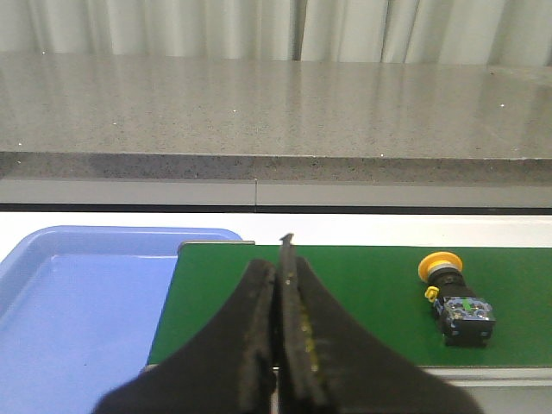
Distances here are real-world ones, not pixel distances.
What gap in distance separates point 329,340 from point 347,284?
331 mm

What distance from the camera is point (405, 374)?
6.4 cm

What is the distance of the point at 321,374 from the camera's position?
0.210 feet

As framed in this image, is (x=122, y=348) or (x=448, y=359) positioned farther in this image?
(x=122, y=348)

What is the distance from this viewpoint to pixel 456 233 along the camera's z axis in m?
0.59

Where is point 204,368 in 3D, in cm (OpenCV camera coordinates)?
(-1.1, 2.8, 6.5)

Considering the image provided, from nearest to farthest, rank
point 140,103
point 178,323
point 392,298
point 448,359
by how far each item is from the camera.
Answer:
point 448,359 < point 178,323 < point 392,298 < point 140,103

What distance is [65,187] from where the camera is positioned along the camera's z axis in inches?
23.64

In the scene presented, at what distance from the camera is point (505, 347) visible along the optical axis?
331mm

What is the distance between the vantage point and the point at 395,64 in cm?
111.1

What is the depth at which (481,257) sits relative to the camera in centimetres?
42.8

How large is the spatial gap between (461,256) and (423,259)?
4.1 cm

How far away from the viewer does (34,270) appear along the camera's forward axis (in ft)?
1.62

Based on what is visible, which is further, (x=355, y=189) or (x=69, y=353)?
(x=355, y=189)

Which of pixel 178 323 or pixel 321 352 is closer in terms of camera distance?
pixel 321 352

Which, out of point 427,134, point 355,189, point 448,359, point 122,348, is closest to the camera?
point 448,359

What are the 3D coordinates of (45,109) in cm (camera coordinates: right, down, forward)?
(-38.9, -13.1, 71.7)

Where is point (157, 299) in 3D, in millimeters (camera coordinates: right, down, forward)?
(-129, 121, 460)

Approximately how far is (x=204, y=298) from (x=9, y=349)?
0.640ft

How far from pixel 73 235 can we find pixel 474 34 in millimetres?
1064

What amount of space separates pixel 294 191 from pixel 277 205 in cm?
3.5

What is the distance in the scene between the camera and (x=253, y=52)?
1103 mm

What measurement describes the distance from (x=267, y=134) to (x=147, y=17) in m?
0.63
